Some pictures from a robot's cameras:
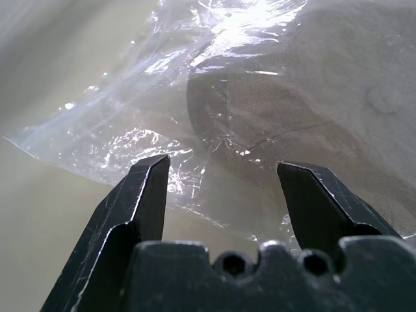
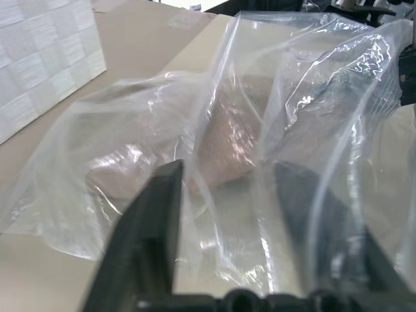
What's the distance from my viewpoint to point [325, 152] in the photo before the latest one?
around 120 mm
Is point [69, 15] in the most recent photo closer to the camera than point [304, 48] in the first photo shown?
no
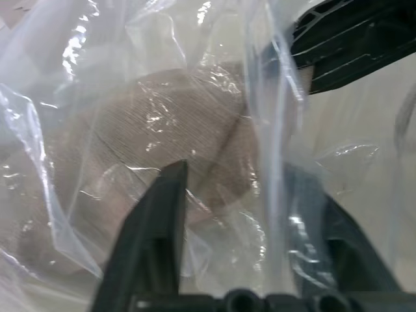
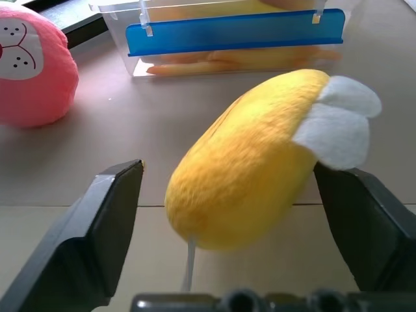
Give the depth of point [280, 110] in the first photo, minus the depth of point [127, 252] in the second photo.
63 mm
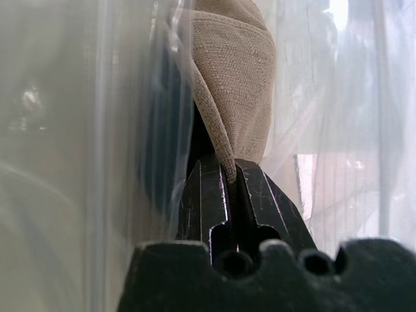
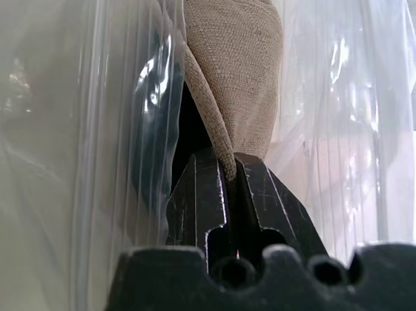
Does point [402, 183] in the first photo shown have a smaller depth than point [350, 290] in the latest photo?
no
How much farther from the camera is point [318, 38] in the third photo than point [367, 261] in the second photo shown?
31 mm
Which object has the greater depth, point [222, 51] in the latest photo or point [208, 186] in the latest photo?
point [222, 51] in the latest photo
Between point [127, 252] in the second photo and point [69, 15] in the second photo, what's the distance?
around 221 mm
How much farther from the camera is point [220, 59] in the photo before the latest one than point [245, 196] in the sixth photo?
31 mm
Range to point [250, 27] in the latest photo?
around 111 mm
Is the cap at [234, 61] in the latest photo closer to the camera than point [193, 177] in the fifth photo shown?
no
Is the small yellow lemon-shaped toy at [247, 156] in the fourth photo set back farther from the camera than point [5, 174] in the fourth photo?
no
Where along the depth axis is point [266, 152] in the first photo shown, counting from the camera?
around 126 mm
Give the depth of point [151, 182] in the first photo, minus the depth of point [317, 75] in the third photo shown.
-29 mm
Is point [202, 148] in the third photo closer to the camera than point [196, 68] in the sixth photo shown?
no
